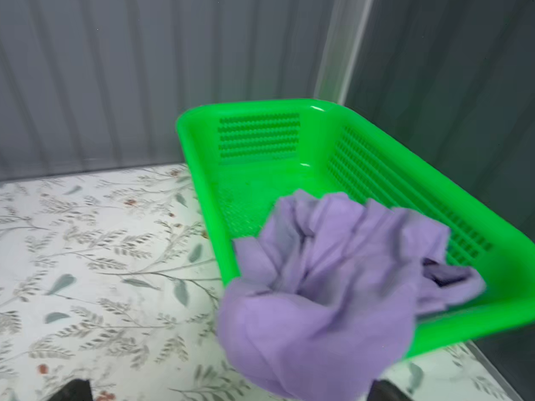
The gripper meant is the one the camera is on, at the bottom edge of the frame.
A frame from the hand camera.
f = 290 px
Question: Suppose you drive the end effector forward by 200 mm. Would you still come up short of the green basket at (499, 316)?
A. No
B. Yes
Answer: A. No

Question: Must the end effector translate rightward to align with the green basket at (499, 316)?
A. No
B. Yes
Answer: B. Yes

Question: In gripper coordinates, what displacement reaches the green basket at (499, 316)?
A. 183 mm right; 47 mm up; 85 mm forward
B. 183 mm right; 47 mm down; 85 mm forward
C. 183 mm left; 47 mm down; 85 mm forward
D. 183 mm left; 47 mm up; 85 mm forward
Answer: B. 183 mm right; 47 mm down; 85 mm forward

